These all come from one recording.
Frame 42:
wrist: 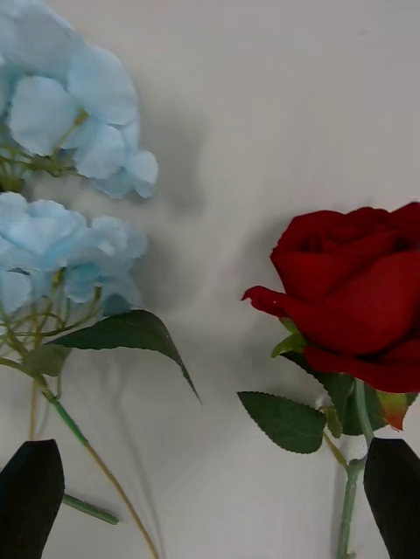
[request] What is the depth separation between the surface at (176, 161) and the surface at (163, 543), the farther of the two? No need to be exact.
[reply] 41 mm
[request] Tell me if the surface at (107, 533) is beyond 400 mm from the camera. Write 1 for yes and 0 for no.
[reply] 0
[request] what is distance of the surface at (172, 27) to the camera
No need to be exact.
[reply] 192 mm
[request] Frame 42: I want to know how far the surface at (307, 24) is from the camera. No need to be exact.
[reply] 176 mm
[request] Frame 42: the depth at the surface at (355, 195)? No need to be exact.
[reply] 182 mm
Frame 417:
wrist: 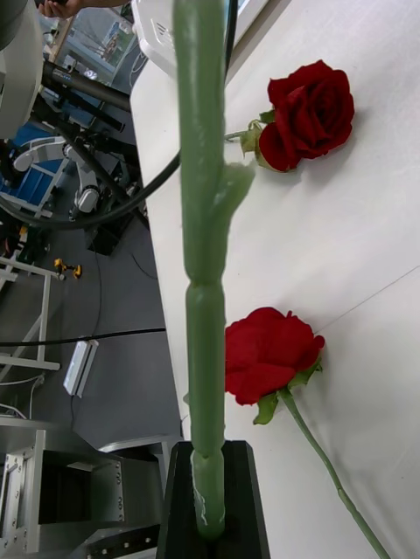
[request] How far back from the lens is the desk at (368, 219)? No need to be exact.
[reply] 285 mm
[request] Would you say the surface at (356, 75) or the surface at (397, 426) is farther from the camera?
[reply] The surface at (356, 75)
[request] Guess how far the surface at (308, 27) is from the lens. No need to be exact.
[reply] 420 mm
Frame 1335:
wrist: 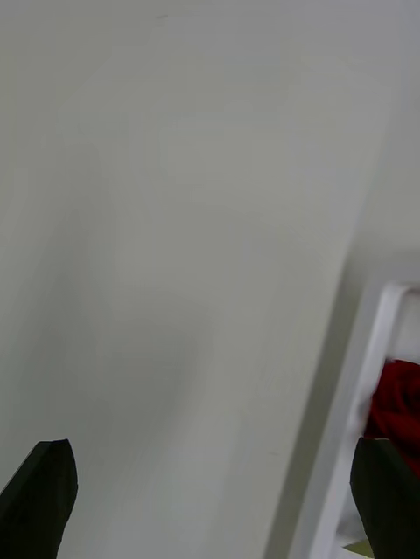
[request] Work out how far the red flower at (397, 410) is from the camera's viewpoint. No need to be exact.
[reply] 205 mm
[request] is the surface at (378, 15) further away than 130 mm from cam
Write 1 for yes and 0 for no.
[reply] 1
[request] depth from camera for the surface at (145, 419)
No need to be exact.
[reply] 256 mm
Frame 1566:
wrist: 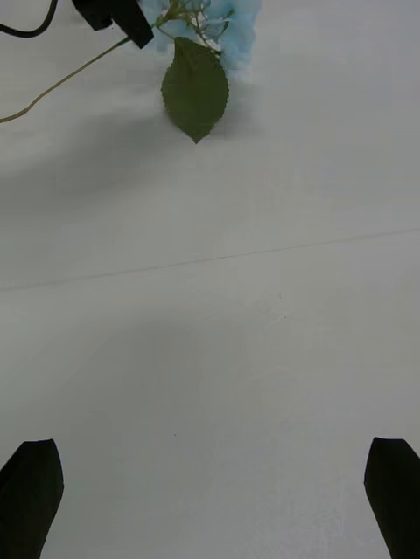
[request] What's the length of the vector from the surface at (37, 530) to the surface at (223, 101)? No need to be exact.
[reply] 429 mm
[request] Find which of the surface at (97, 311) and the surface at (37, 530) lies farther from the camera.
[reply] The surface at (97, 311)
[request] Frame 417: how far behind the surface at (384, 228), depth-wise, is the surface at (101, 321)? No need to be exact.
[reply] 2199 mm
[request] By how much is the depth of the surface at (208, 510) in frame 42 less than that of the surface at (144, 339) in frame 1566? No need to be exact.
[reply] 99 mm
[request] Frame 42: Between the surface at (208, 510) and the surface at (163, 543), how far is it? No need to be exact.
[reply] 48 mm
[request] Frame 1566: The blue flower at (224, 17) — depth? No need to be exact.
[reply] 386 mm
